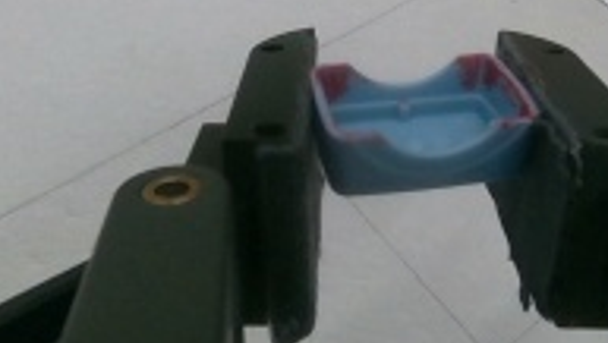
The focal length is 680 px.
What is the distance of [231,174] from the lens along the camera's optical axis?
8.0 centimetres

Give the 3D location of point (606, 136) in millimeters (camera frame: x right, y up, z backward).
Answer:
(34, 4, -74)

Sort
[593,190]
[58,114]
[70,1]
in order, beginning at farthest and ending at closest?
[70,1]
[58,114]
[593,190]

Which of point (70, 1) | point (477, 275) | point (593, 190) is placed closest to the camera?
point (593, 190)

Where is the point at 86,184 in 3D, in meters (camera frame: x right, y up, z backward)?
(-0.050, -0.003, -0.162)

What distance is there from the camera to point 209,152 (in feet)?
0.284

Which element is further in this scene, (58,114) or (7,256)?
(58,114)

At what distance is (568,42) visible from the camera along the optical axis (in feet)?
0.622

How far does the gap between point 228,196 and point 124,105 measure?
0.356ft

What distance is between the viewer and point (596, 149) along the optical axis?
0.073 meters

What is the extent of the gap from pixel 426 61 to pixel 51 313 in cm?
13.3

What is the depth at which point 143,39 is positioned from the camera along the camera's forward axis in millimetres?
187

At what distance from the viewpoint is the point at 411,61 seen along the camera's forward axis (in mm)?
184

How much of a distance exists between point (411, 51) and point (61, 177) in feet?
0.313

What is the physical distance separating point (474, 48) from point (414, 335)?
3.37 inches

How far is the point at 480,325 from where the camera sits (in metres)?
0.144

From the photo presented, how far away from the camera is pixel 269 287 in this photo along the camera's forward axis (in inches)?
3.21

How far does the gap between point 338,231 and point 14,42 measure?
0.101m

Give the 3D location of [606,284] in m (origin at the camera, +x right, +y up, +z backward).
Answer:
(0.037, -0.014, -0.081)

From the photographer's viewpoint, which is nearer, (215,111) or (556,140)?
(556,140)

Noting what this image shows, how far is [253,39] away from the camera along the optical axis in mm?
188

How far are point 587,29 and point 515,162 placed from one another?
12.8cm

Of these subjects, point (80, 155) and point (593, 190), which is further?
point (80, 155)
